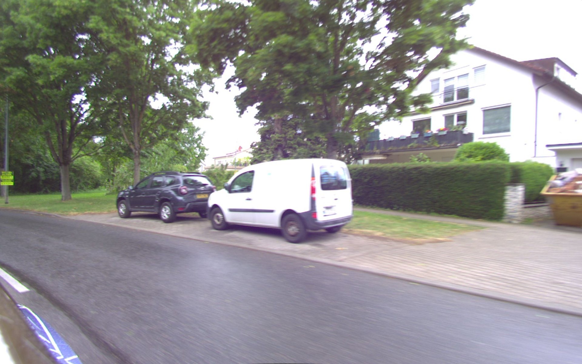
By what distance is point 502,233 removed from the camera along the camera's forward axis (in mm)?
7162

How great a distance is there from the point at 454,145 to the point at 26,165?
128ft

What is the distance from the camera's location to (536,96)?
58.3 ft

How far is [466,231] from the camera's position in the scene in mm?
7643

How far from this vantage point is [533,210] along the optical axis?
10307 mm

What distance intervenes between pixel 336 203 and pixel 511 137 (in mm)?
17101

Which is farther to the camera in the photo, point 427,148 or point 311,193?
point 427,148

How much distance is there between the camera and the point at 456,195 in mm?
10948

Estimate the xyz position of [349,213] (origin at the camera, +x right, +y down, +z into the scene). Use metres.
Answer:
(1.50, 0.75, 7.17)

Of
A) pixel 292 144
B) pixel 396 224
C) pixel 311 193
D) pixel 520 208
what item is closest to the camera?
pixel 311 193

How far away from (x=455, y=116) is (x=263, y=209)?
19.3 metres

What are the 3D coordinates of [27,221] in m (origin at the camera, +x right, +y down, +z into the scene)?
(-9.73, 1.48, 11.35)

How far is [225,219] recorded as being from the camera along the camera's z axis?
26.7ft

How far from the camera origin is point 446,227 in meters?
8.14

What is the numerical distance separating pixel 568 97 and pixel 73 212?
3069 cm

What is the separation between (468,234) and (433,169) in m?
5.11

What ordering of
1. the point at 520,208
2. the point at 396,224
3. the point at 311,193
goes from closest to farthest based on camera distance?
1. the point at 311,193
2. the point at 396,224
3. the point at 520,208

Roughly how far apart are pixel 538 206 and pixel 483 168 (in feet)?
8.28

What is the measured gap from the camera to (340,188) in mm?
6869

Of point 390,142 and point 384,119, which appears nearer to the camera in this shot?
point 384,119

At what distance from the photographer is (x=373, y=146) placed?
24583mm

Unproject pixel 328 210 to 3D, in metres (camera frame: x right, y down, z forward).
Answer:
(0.90, 0.61, 6.45)

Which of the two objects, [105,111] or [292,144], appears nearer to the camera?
[105,111]
